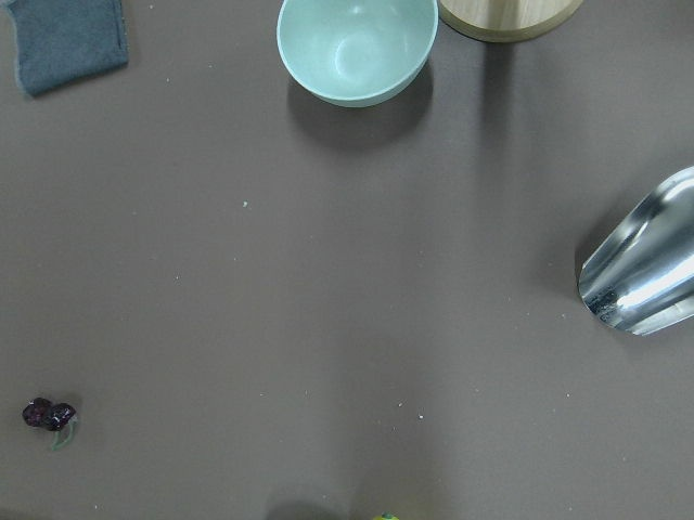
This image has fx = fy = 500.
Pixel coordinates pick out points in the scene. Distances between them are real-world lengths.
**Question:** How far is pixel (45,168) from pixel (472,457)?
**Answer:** 50.1 cm

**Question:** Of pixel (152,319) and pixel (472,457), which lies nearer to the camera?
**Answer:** pixel (472,457)

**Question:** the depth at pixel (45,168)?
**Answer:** 52.0 cm

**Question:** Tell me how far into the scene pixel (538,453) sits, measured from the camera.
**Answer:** 39.9 cm

